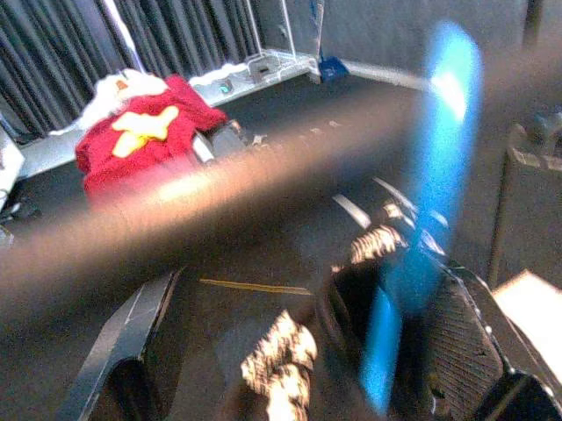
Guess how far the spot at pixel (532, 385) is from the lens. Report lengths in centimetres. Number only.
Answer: 6.3
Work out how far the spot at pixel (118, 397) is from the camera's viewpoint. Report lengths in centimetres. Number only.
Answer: 6.6
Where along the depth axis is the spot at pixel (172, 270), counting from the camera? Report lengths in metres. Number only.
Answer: 0.091
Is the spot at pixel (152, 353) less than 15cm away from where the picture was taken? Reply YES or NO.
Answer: YES
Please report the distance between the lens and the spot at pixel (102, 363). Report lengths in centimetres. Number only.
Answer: 6.7
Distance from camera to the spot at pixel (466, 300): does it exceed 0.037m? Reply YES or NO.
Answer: YES
